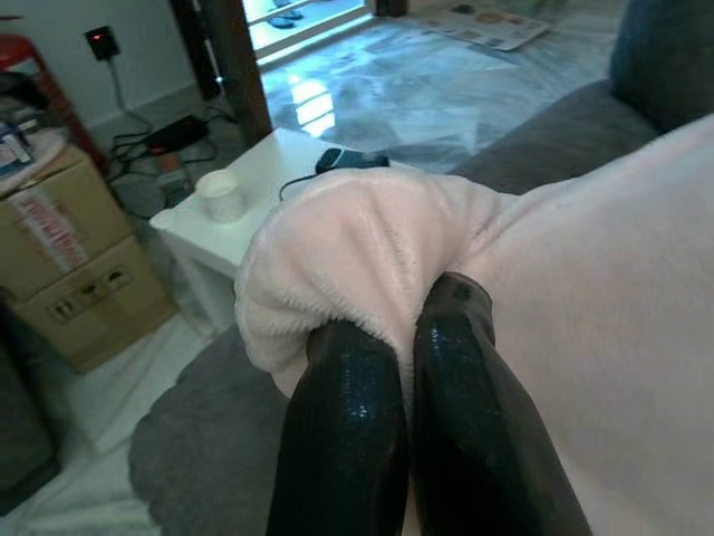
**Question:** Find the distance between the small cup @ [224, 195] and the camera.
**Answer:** It's 70.2 centimeters away.

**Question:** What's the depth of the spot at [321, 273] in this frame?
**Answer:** 7.6 centimeters or so.

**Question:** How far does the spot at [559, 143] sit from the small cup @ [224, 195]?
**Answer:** About 48.5 centimeters apart.

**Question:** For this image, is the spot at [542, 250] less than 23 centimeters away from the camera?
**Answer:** yes

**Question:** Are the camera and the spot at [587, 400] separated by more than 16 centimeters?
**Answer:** no

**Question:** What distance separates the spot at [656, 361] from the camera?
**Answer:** About 9.3 centimeters from the camera.

